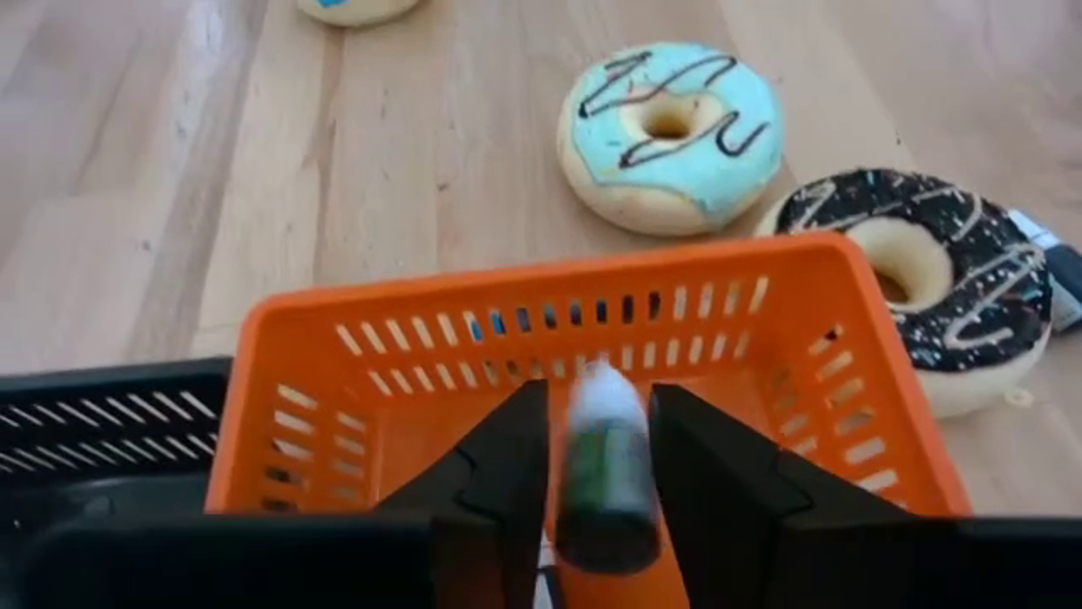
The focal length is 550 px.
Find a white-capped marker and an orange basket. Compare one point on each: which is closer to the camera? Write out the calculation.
White-capped marker: pixel (607, 466), depth ≈ 9.4 cm
Orange basket: pixel (425, 340), depth ≈ 15.0 cm
Depths: 9.4 < 15.0
Closer: white-capped marker
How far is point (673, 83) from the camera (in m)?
0.202
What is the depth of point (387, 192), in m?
0.227
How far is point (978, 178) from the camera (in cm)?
20.0
